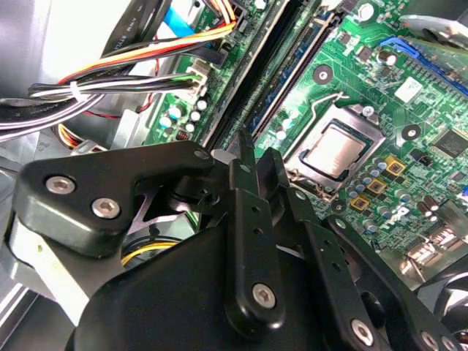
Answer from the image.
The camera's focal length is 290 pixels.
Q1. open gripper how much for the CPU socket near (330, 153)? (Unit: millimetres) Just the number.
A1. 63

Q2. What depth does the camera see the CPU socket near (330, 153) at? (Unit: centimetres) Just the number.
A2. 19.9

